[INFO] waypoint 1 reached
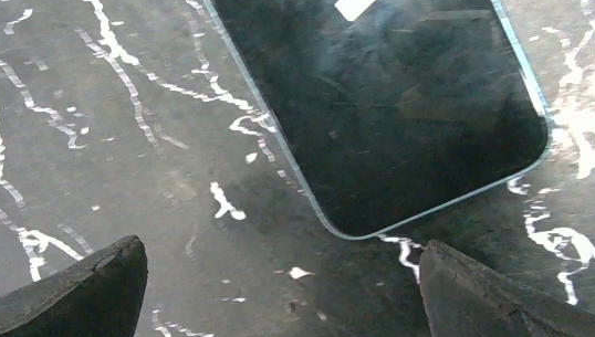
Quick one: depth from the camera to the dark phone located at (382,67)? About 14.5 cm
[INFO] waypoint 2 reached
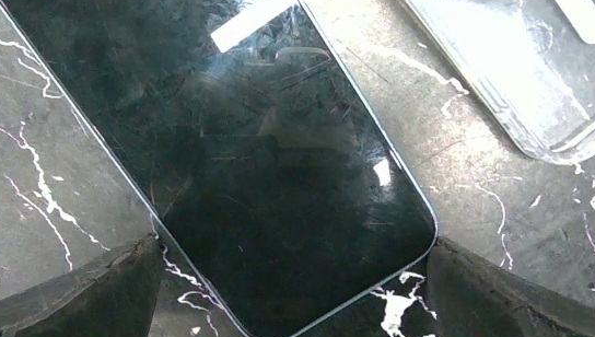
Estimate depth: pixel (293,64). About 14.3 cm
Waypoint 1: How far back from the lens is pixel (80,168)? About 18.0 cm
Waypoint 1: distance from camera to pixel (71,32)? About 17.0 cm
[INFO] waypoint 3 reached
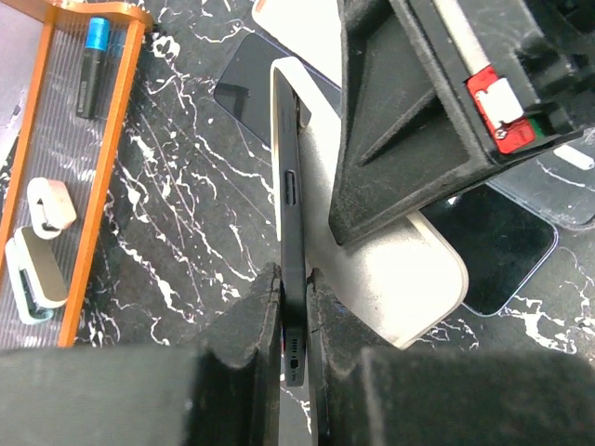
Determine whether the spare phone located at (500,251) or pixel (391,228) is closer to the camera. Pixel (391,228)
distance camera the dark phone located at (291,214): About 14.7 cm
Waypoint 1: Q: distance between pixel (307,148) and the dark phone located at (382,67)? About 3.4 cm
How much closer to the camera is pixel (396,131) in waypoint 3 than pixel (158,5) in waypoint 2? 2.1 cm
